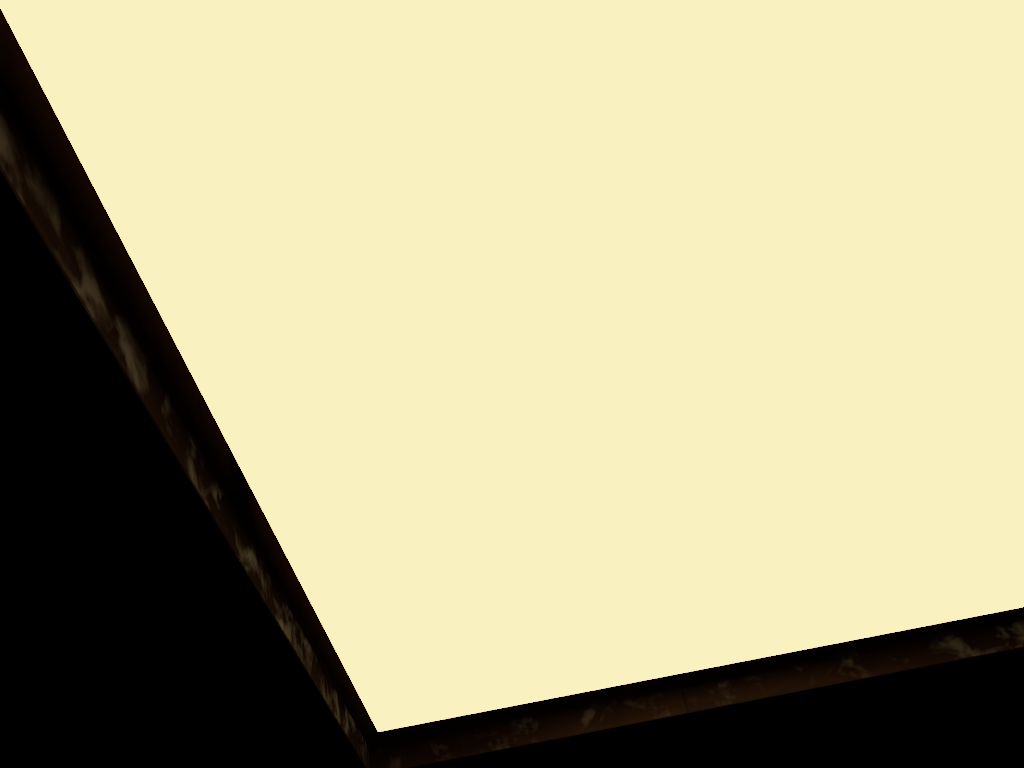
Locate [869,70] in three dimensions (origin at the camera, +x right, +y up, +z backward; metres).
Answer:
(0.258, 0.226, -0.694)

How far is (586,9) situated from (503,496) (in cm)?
58.6

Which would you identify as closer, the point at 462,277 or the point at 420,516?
the point at 462,277

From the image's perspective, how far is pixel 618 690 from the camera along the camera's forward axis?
5.360 ft

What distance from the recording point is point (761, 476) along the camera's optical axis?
113.7 cm

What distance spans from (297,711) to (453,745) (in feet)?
1.26

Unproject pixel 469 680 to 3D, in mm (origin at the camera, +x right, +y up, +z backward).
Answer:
(-65, -456, -1483)

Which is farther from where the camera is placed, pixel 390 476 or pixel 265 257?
pixel 390 476

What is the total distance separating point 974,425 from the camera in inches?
44.49

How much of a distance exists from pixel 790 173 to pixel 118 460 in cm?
59.5

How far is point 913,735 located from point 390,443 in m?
1.55

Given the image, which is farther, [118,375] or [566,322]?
[566,322]

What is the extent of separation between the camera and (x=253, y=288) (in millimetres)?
758

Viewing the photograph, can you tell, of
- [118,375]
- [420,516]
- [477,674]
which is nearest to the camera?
[118,375]

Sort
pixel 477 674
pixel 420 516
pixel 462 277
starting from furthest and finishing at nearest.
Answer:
1. pixel 477 674
2. pixel 420 516
3. pixel 462 277

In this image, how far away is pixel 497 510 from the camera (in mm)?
1093

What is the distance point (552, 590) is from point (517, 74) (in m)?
0.80

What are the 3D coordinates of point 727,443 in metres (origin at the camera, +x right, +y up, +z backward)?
(0.238, -0.066, -1.065)

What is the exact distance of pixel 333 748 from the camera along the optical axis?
1.44 m

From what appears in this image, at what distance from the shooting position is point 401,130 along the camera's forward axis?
0.67 m

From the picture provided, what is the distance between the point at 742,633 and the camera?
1527 millimetres

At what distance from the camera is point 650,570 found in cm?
128.7

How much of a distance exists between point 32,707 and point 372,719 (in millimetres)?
1485
